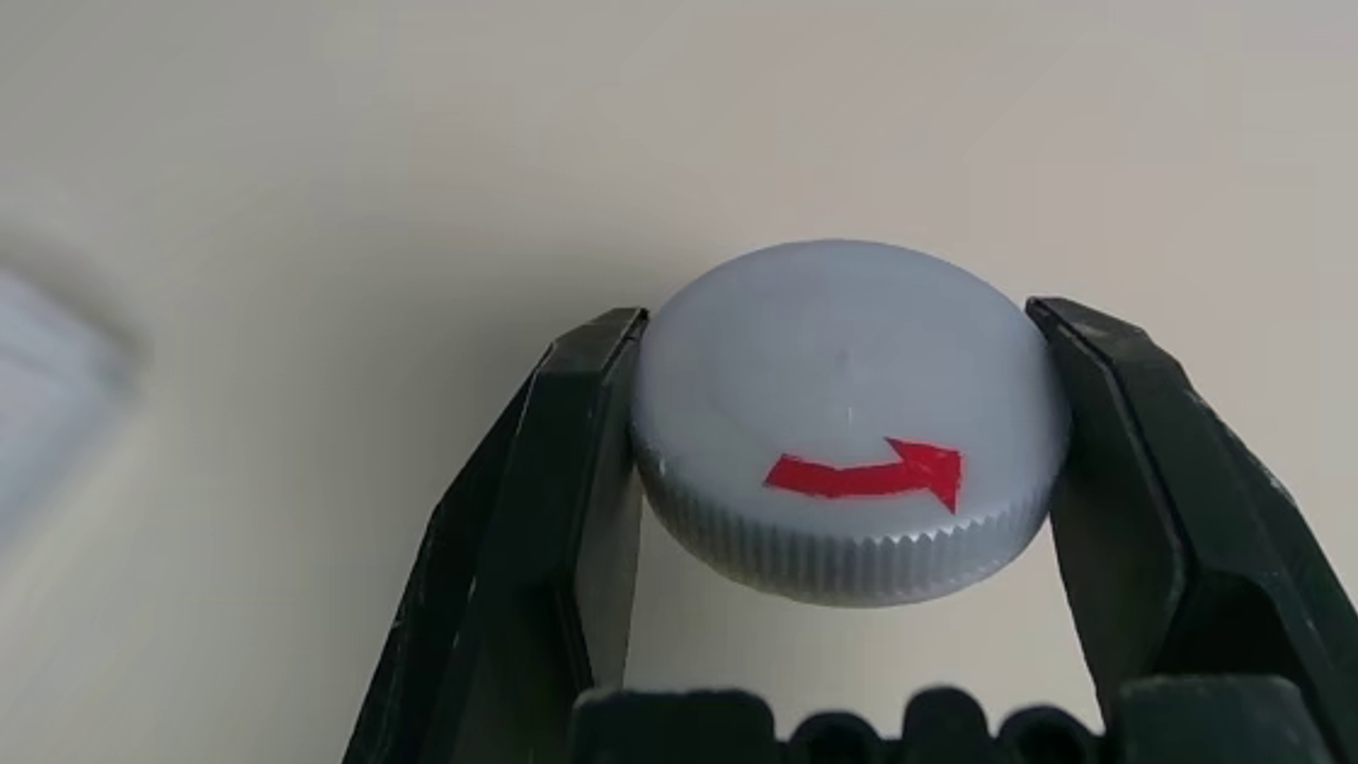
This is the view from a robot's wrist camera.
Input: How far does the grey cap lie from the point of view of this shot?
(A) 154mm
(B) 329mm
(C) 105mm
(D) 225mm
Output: C
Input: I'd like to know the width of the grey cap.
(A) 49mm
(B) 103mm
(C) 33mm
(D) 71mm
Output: A
